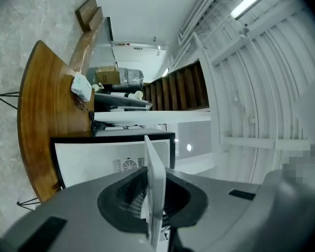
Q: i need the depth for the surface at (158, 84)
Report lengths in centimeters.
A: 284.4 centimeters
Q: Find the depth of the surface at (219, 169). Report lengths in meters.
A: 1.528 meters
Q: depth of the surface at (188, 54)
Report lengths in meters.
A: 2.152 meters
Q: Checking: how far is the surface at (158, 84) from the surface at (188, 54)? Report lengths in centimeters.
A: 136.0 centimeters
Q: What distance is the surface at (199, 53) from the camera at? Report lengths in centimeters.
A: 168.9 centimeters
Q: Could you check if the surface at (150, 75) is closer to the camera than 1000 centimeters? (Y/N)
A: Y
